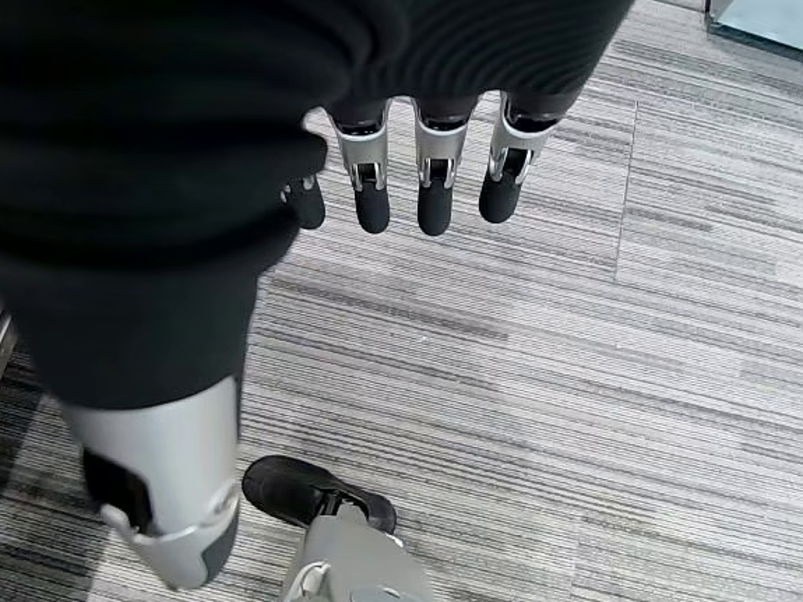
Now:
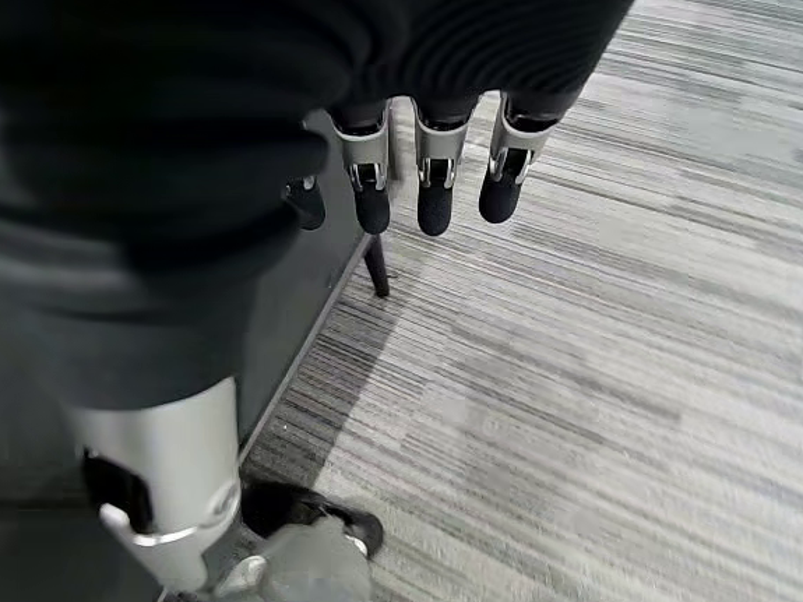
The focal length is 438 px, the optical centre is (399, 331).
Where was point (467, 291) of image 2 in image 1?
hidden
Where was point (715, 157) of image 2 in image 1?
hidden
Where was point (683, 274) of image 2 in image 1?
hidden
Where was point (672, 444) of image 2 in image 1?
[501, 366]
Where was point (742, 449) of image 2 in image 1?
[564, 358]
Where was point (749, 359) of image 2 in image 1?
[569, 267]
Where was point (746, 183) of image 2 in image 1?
hidden
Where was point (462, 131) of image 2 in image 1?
on the gripper
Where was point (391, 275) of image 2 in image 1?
hidden
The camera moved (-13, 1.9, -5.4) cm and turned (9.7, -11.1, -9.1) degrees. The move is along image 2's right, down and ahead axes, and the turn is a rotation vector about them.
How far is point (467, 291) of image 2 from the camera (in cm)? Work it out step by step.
In image 1: hidden, so can't triangulate
Depth: about 67.0 cm
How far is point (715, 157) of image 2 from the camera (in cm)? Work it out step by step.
In image 1: hidden, so can't triangulate
Depth: about 73.3 cm
